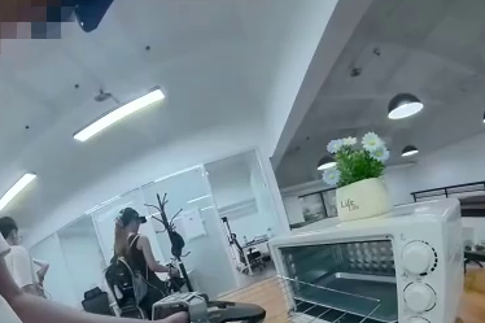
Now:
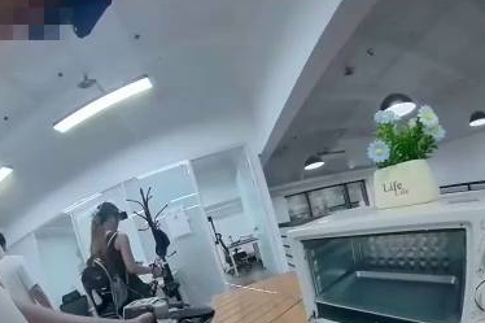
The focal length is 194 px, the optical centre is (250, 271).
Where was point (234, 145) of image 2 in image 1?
[245, 149]
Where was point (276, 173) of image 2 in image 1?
[290, 173]
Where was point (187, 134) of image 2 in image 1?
[200, 139]
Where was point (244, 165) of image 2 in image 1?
[256, 168]
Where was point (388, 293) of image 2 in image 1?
[355, 293]
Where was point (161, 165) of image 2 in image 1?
[176, 170]
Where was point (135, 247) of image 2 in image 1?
[154, 247]
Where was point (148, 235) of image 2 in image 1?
[165, 236]
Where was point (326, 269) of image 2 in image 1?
[305, 270]
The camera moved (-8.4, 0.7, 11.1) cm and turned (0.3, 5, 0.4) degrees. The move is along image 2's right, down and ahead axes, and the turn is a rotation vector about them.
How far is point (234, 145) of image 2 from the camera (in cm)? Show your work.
Same point in image 1: (245, 149)
Lens distortion: too large to triangulate
Depth by eye ~ 267.8 cm
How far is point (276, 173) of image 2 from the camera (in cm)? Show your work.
Same point in image 1: (290, 173)
Lens distortion: too large to triangulate
Depth by eye ~ 442.5 cm
